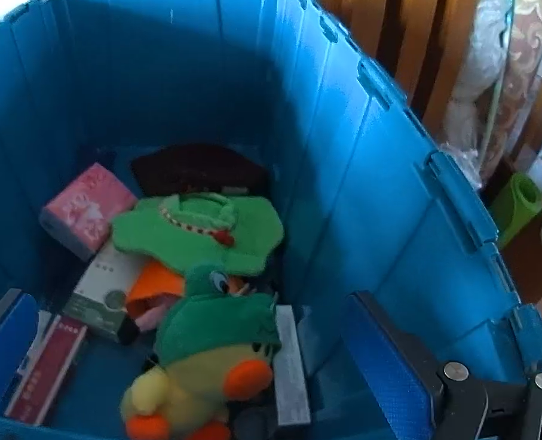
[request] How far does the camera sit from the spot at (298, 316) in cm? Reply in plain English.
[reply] Somewhere near 39.2 centimeters.
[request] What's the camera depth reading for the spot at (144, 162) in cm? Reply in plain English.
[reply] Depth: 56.8 centimeters.
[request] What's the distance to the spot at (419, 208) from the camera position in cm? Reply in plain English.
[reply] It's 19.7 centimeters away.
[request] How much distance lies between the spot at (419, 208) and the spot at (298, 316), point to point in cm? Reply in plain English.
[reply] It's about 23.0 centimeters.
